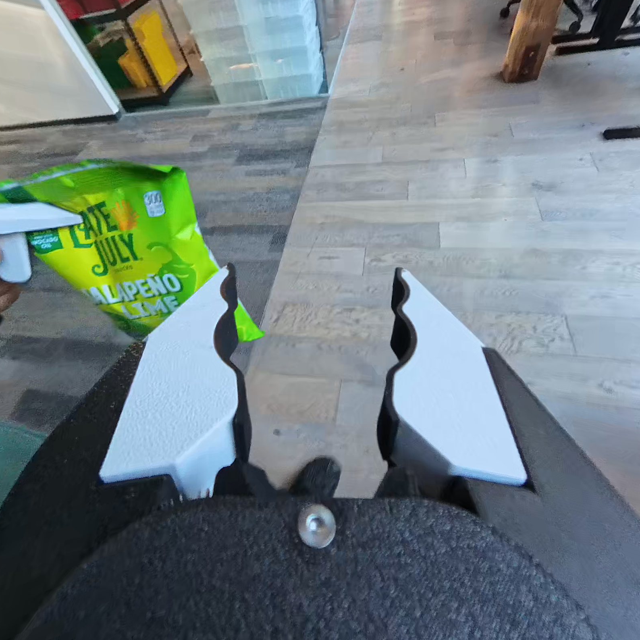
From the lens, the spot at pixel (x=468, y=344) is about 0.091 metres away.
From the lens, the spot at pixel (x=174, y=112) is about 2.719 metres away.
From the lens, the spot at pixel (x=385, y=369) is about 1.247 metres away.
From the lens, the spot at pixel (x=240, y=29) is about 2.147 metres away.
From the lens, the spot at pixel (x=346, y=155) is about 1.982 metres away.
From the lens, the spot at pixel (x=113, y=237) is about 0.242 metres away.
